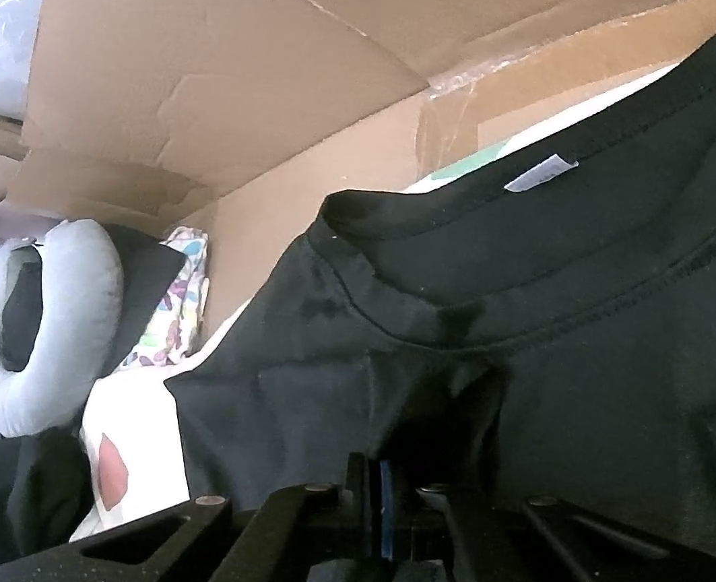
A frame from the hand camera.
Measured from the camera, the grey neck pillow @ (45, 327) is 0.447 m away.
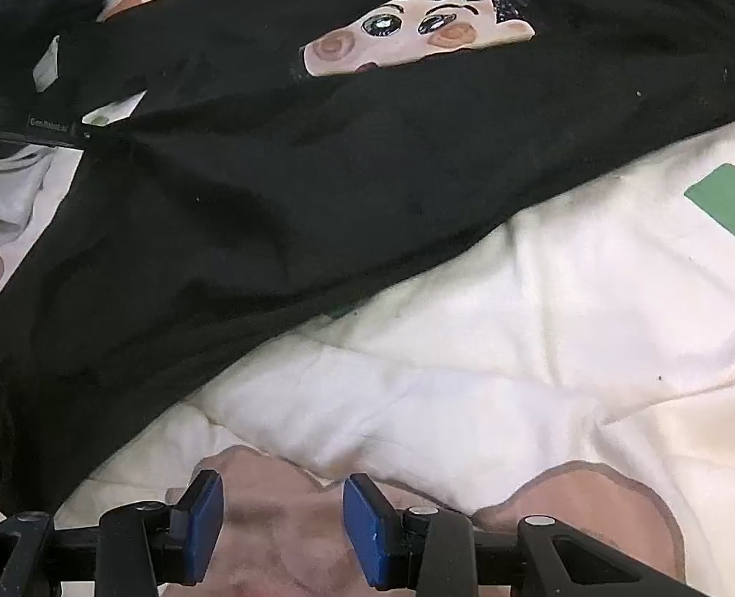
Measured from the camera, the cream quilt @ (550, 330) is 0.213 m away.
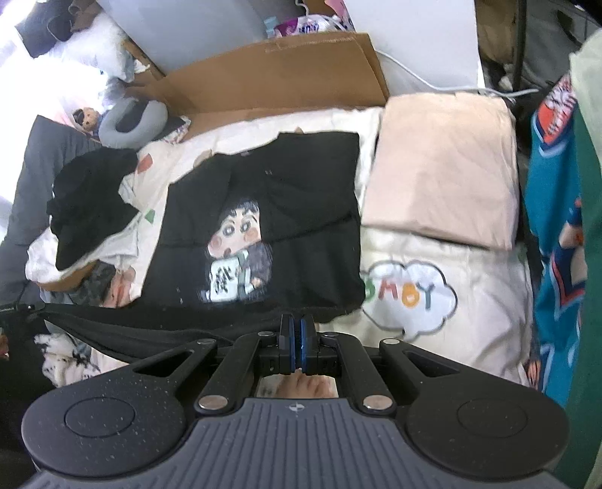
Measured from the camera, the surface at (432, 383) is 0.061 m away.
